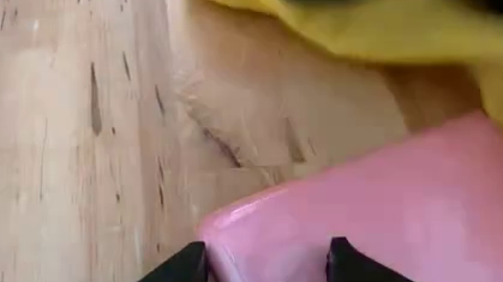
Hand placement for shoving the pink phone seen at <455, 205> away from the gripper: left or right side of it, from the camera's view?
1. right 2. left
2
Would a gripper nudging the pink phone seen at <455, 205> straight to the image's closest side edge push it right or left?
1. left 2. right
2
